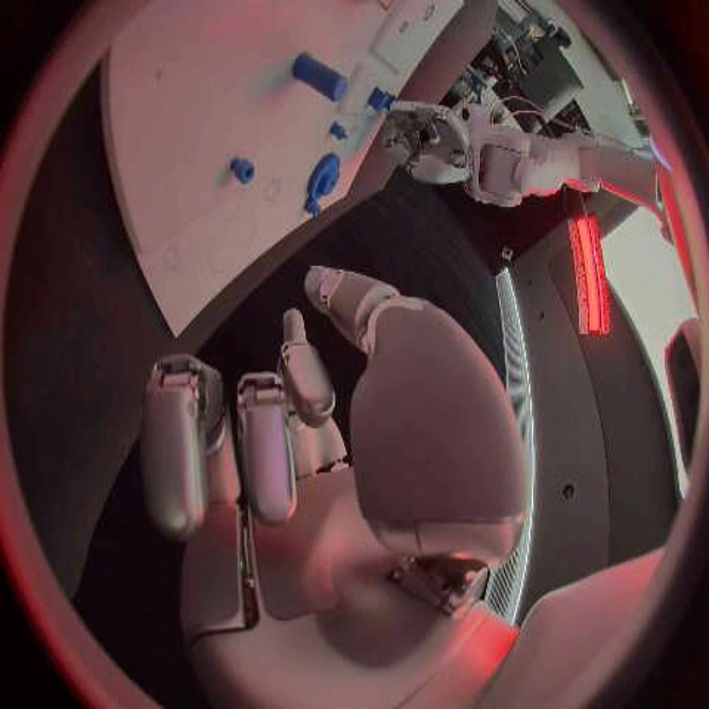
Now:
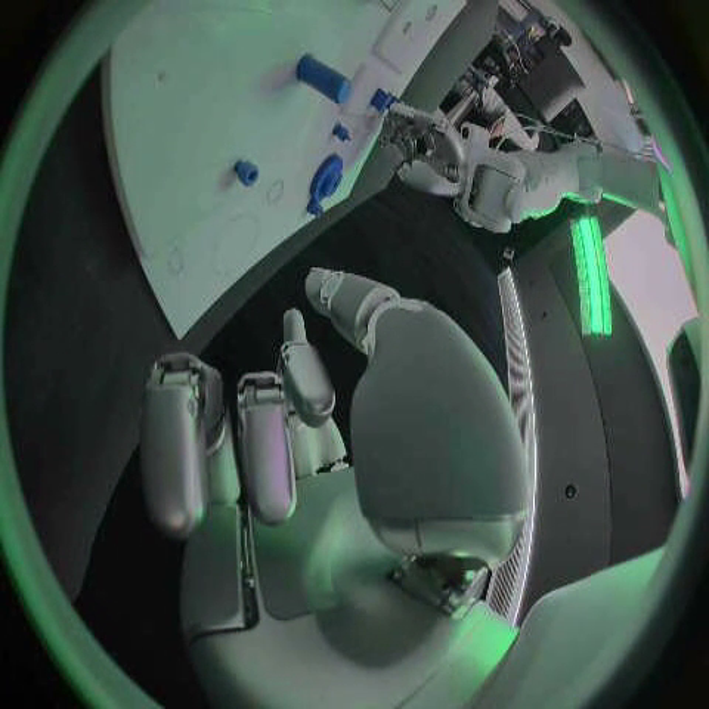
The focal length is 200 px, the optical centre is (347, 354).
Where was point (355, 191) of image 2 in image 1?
[353, 190]
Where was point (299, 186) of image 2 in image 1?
[296, 185]
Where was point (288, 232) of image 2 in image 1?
[286, 231]
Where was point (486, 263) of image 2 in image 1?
[485, 264]
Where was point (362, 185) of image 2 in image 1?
[360, 184]
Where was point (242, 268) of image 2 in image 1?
[240, 266]
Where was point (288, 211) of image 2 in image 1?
[285, 210]
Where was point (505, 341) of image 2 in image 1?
[504, 345]
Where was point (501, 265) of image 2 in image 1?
[499, 265]
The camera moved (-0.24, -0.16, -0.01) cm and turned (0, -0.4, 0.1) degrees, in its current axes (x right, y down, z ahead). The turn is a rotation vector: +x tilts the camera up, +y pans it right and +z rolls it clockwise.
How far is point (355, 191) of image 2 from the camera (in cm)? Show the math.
Match in image 1: (353, 190)
Lens distortion: too large to triangulate
Depth ≈ 42.6 cm
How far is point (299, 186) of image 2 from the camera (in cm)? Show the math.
Match in image 1: (296, 185)
Lens distortion: too large to triangulate
Depth ≈ 20.8 cm
